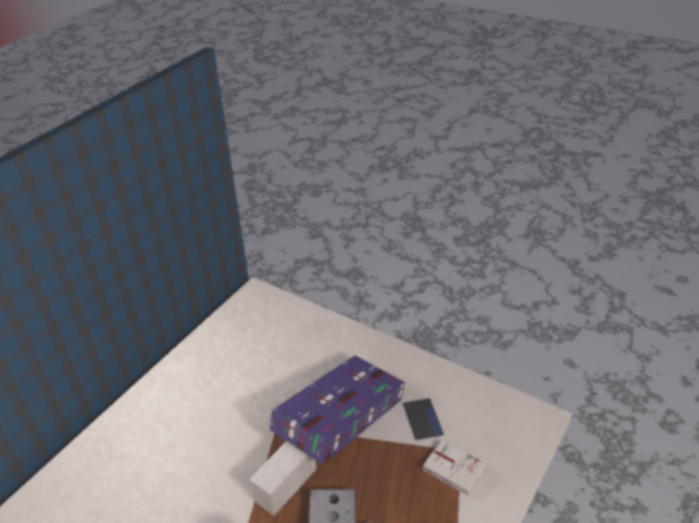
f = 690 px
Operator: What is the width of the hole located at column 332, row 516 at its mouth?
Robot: ~2.0 centimeters
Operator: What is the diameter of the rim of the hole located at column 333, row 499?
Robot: ~1.9 centimeters
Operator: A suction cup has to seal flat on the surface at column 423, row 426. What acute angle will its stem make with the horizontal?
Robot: ~90°
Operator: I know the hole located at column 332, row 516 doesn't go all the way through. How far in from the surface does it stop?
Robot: ~1.4 centimeters
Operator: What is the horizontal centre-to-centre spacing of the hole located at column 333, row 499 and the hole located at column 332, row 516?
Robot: ~3.0 centimeters
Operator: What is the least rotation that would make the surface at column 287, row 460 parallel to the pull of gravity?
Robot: ~90°
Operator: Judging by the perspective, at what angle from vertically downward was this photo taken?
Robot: ~51°
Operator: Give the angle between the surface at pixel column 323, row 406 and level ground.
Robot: ~16°
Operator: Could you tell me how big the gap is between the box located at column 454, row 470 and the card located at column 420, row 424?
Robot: ~1.8 centimeters
